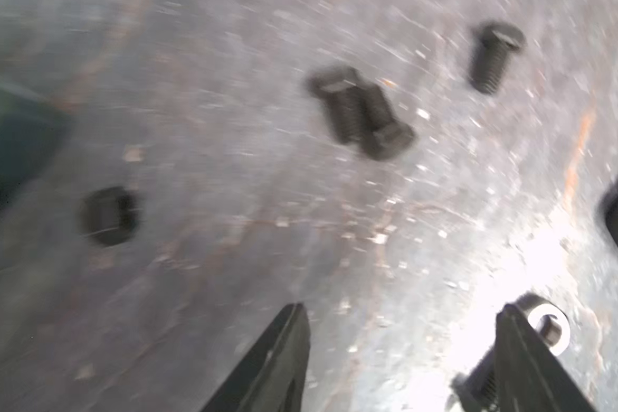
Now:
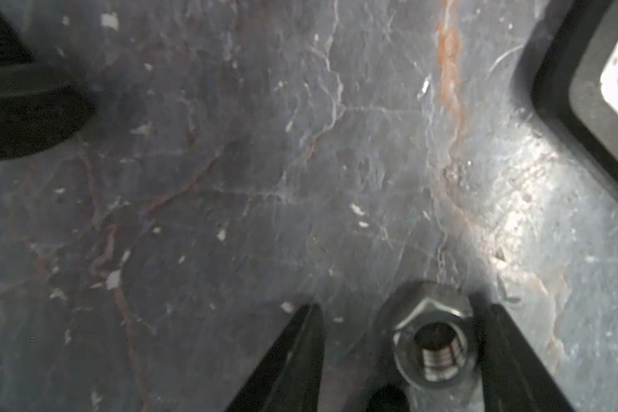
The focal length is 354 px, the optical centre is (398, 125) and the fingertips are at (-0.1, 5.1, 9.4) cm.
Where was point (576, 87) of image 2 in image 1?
out of view
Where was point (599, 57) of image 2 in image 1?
out of view
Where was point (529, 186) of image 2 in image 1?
[598, 262]
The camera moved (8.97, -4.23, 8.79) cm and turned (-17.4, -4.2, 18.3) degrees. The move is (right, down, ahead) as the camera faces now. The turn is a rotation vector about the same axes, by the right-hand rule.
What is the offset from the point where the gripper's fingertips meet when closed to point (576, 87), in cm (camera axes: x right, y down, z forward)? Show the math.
In image 1: out of view, so can't triangulate
Estimated depth ≈ 8.0 cm
Right of the camera = (x − centre x) × depth ÷ focal length = (576 − 398) × 8.0 ÷ 354 = 4.0 cm
Down from the camera = (y − centre y) × depth ÷ focal length = (87 − 125) × 8.0 ÷ 354 = -0.9 cm
Offset = (right, down, depth) − fingertips = (4.0, -0.9, 8.0) − (-0.1, 5.1, 9.4) = (4.1, -6.0, -1.4) cm
Between the fingers? no
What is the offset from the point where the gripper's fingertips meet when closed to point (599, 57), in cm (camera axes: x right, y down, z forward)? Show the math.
In image 1: out of view, so can't triangulate
Estimated depth ≈ 7.9 cm
Right of the camera = (x − centre x) × depth ÷ focal length = (599 − 398) × 7.9 ÷ 354 = 4.5 cm
Down from the camera = (y − centre y) × depth ÷ focal length = (57 − 125) × 7.9 ÷ 354 = -1.5 cm
Offset = (right, down, depth) − fingertips = (4.5, -1.5, 7.9) − (-0.1, 5.1, 9.4) = (4.6, -6.6, -1.5) cm
Between the fingers? no
